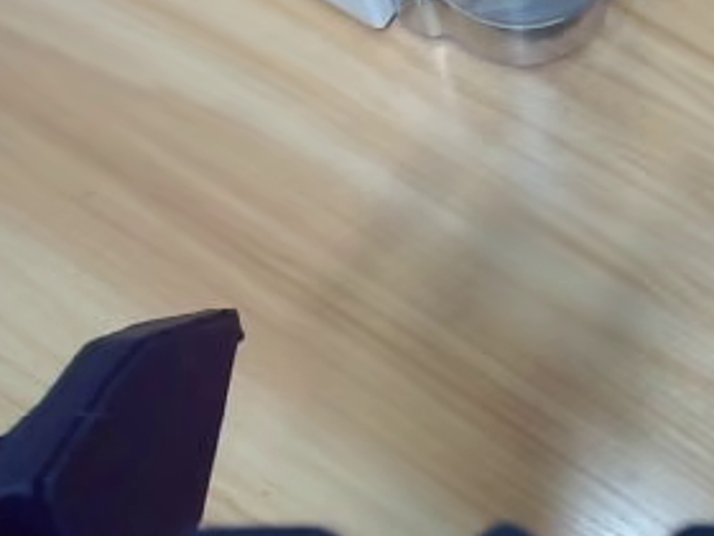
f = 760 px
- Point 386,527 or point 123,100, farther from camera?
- Point 123,100
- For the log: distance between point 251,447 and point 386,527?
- Approx. 6 cm
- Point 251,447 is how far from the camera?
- Approx. 27 cm
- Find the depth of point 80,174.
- Approx. 31 cm
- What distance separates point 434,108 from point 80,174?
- Approx. 13 cm
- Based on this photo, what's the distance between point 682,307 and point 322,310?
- Approx. 13 cm
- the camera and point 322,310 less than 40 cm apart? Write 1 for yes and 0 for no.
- 1
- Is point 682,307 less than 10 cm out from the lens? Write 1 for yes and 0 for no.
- 0
